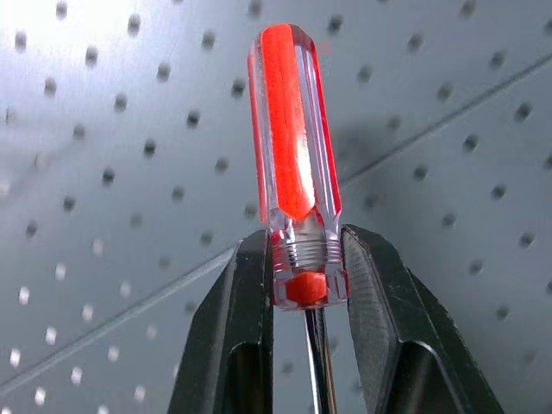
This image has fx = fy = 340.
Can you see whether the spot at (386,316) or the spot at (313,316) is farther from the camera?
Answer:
the spot at (313,316)
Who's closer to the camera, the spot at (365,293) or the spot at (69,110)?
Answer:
the spot at (365,293)
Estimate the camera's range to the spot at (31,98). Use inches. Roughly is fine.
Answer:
7 inches
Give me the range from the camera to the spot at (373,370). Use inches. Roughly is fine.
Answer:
3 inches
